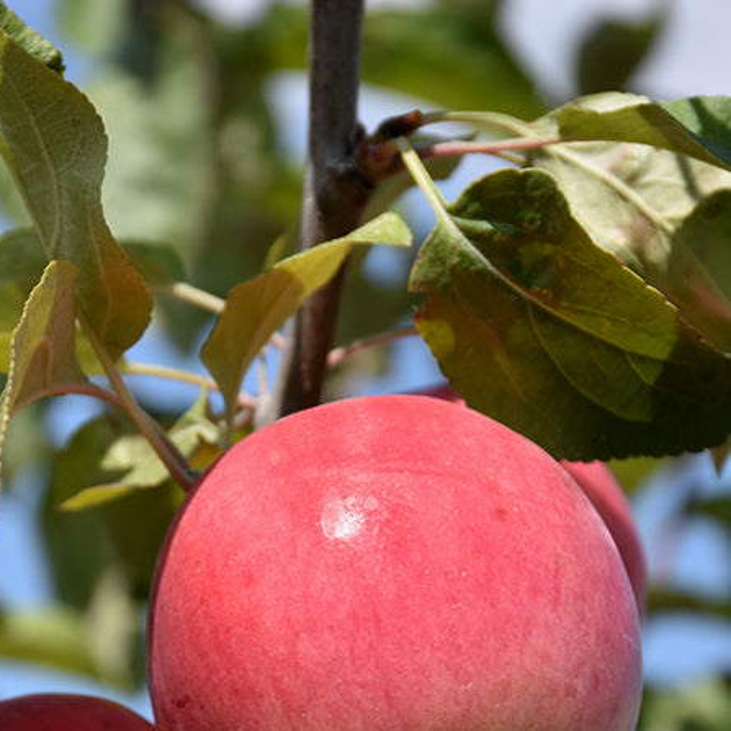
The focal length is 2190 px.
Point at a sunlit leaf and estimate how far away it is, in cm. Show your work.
Location: (282, 300)
Endpoints: (206, 365), (396, 215)
Size in the image = sqrt((396 - 206)**2 + (365 - 215)**2) = 242 px
Actual size ~ 3.6 cm
Distance = focal length * actual size / size in the image = 2190 * 3.6 / 242 = 32.6 cm
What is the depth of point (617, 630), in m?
0.296
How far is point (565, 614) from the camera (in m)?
0.288
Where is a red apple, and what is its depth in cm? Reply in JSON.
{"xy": [394, 661], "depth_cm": 28.1}
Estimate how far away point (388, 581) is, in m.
0.285
